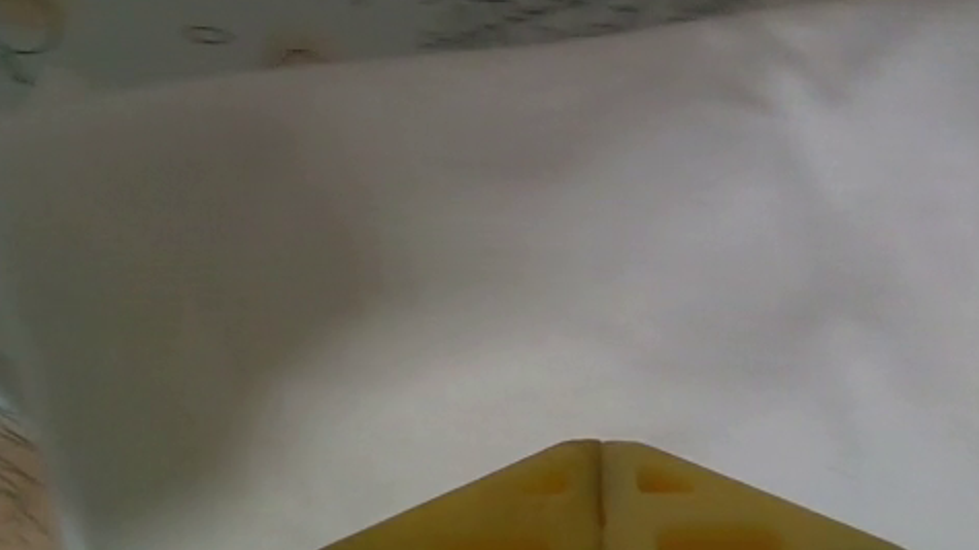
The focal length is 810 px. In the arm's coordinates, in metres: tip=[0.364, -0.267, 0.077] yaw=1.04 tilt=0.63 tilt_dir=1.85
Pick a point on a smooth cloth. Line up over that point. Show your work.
Smooth cloth: pixel (745, 225)
Where the gripper would land: (456, 372)
Error right in the picture: about 0.058 m
Error up in the picture: about 0.025 m
Picture right, in the arm's axes = (cos(yaw), sin(yaw)) = (cos(1.04), sin(1.04)) = (0.506, 0.862)
Picture up, in the arm's axes = (-sin(yaw), cos(yaw)) = (-0.862, 0.506)
Move = error right * picture right + error up * picture up = 0.058 * (0.506, 0.862) + 0.025 * (-0.862, 0.506) = (0.008, 0.063) m
Goal = tip + move = (0.364, -0.267) + (0.008, 0.063) = (0.372, -0.204) m
Length of the move = sqrt(0.008^2 + 0.063^2) = 0.064 m
Lined up before the move (within 0.02 m)? 0.064 >= 0.02, so no
